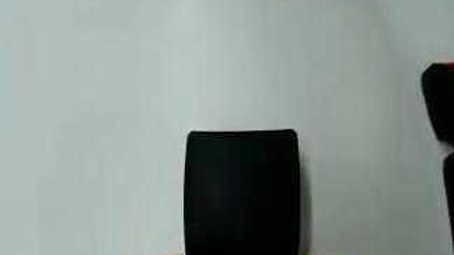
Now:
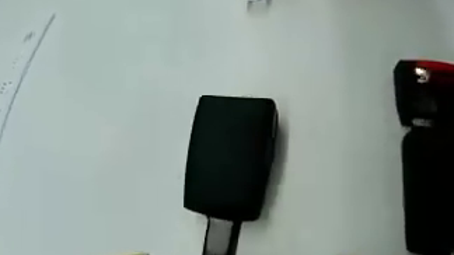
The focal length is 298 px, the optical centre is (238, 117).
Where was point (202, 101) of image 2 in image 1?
[193, 139]
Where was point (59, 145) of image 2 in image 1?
[7, 198]
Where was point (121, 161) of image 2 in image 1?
[87, 221]
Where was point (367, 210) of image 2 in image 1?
[412, 249]
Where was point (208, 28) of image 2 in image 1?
[181, 33]
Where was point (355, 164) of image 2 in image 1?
[392, 196]
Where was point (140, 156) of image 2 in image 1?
[112, 213]
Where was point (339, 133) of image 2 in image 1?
[370, 160]
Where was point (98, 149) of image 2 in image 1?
[56, 204]
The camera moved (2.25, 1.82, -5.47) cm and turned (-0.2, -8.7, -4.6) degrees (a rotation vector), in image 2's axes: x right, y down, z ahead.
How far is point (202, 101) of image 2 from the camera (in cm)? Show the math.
Match in image 1: (193, 139)
Lens distortion: small
Corrected for the turn = (193, 139) rotated by (0.2, 8.7, 4.6) degrees = (237, 136)
Disparity in x = 237 − 202 = 35 px
Pixels from centre = 237 − 238 = -1 px
Depth = (focal length × move right − pixels from centre × move ahead) / disparity = (298 × 2.25 − (-1) × (-5.47)) / 35 = (670.5 − 5.47) / 35 = 665.03 / 35 = 19.0 cm
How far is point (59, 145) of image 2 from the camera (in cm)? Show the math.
Match in image 1: (7, 198)
Lens distortion: too large to triangulate
Depth by eye ≈ 22.8 cm
